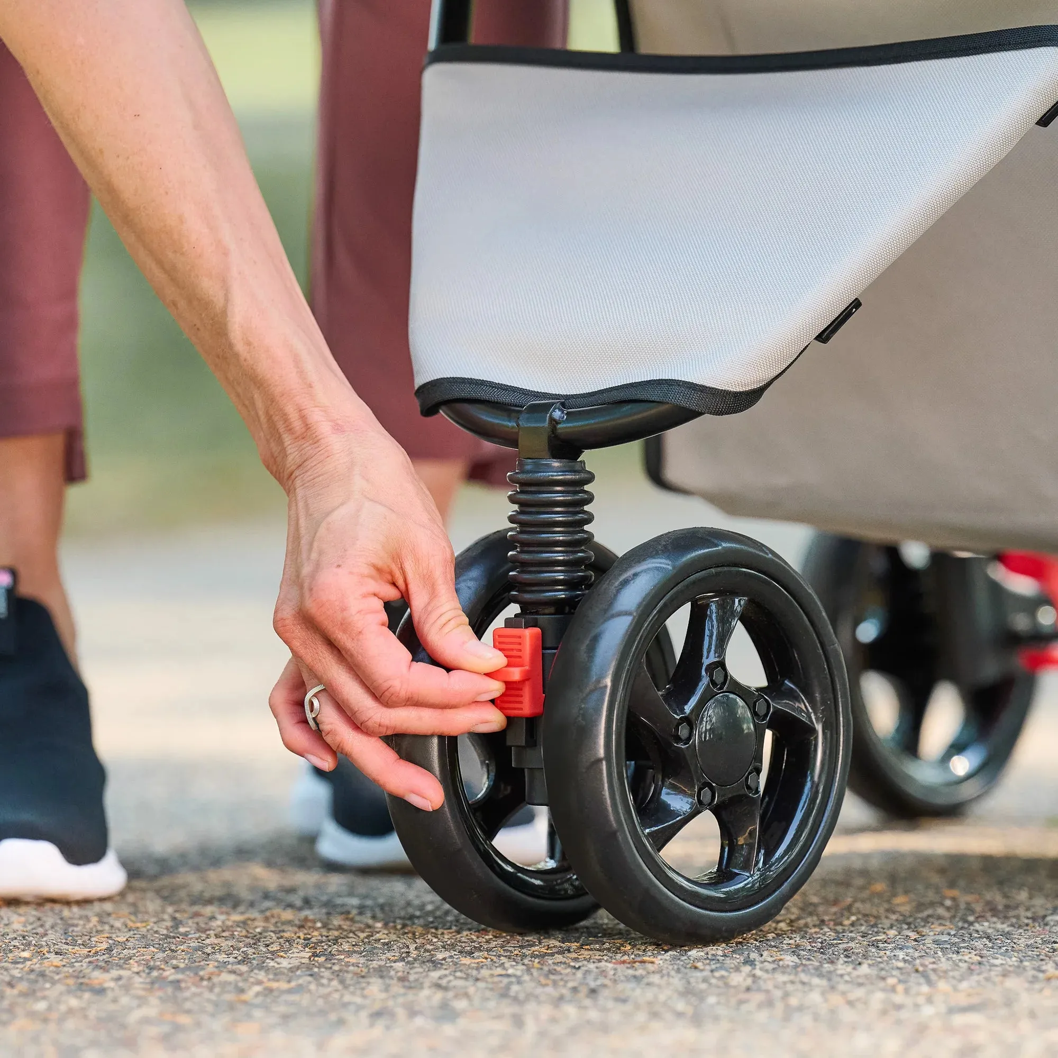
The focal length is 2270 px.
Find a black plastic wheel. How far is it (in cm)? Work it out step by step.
Location: (696, 735)
Edges: (683, 941), (709, 529)
Span in the image = sqrt((709 - 683)^2 + (941 - 529)^2) = 413 px
True span: about 16.6 cm
Distance from the camera = focal length * true span / span in the image = 2270 * 16.6 / 413 = 91.2 cm
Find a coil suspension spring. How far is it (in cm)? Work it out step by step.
Location: (549, 517)
Edges: (547, 403), (551, 612)
Span in the image = sqrt((551 - 547)^2 + (612 - 403)^2) = 209 px
True span: about 8.4 cm
Distance from the camera = focal length * true span / span in the image = 2270 * 8.4 / 209 = 91.2 cm
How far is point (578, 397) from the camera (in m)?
0.923
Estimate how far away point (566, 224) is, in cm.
97.5
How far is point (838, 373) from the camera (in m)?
1.081
